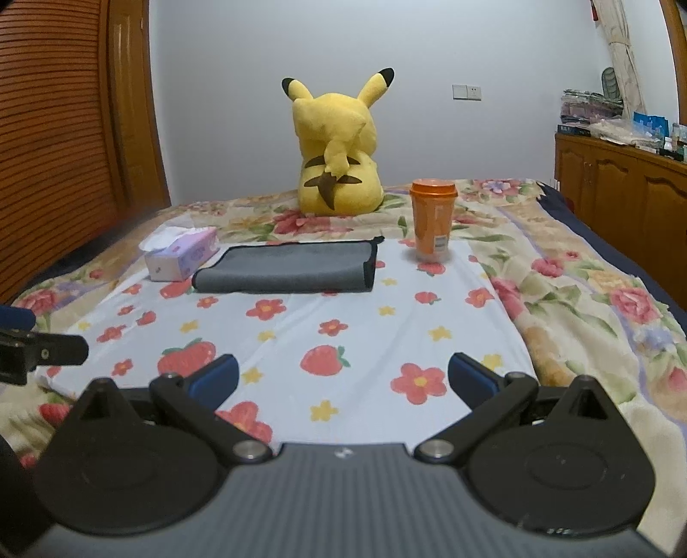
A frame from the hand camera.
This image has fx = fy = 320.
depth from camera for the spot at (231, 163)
181.3cm.

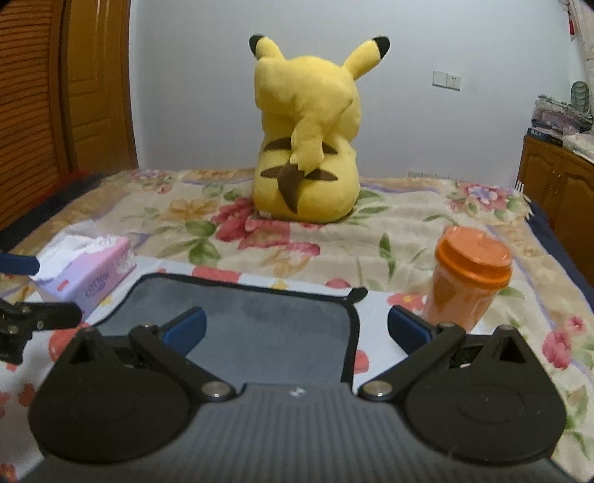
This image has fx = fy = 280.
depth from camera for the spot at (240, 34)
118.7cm.

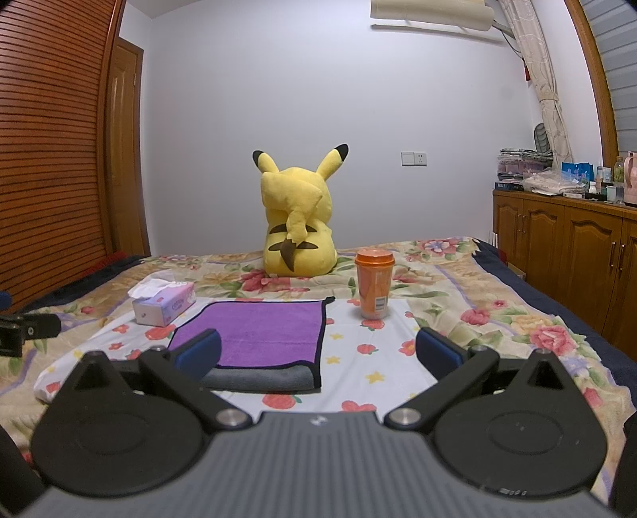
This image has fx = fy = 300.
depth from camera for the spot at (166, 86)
171.3cm.

